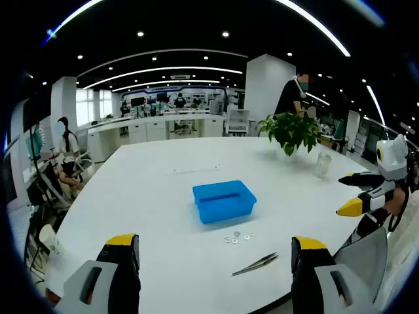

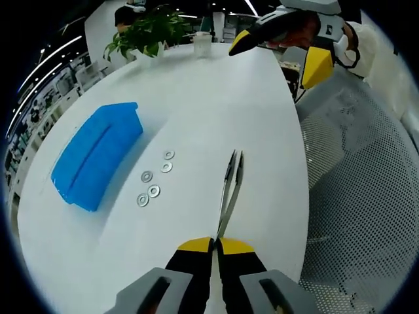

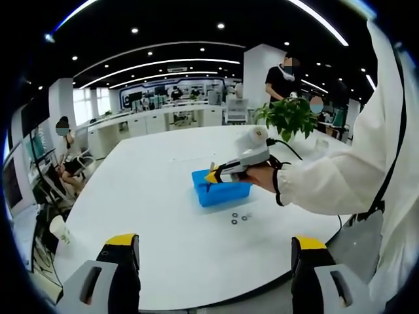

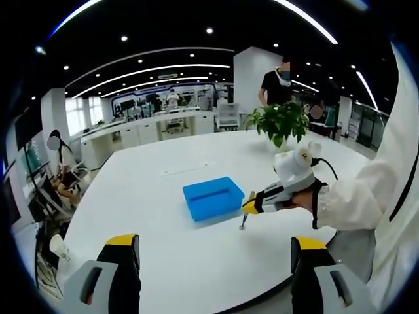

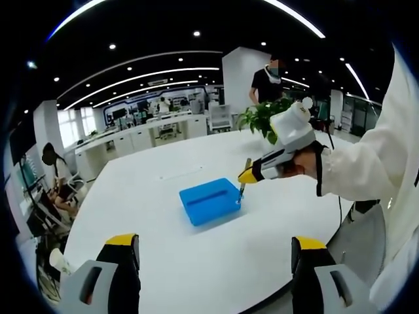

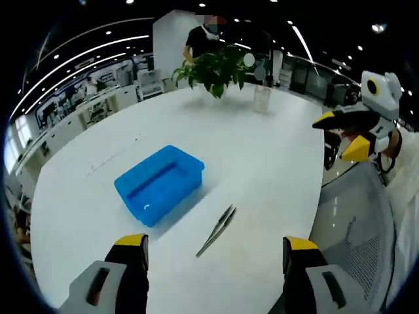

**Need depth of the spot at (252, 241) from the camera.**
0.21 m.

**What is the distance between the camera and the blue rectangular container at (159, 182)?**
0.30 m.

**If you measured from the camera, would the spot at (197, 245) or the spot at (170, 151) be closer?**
The spot at (197, 245).

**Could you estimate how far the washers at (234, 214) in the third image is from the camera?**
0.36 m.

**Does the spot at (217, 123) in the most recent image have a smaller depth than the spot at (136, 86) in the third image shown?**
Yep.

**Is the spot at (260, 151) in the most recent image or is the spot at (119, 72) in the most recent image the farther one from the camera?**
The spot at (119, 72) in the most recent image.

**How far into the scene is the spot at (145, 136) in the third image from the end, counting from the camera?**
2.40 m.

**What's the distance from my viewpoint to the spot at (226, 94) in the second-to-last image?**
3.59 m.

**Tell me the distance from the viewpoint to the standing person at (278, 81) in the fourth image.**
1.26 m.

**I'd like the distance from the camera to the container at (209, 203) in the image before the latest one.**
0.44 m.

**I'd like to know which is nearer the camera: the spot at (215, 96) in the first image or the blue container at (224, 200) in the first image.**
The blue container at (224, 200) in the first image.

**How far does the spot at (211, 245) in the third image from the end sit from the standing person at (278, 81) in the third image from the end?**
1.71 m.

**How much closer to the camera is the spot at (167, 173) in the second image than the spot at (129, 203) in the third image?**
0.22 m.

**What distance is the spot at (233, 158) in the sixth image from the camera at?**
0.37 m.

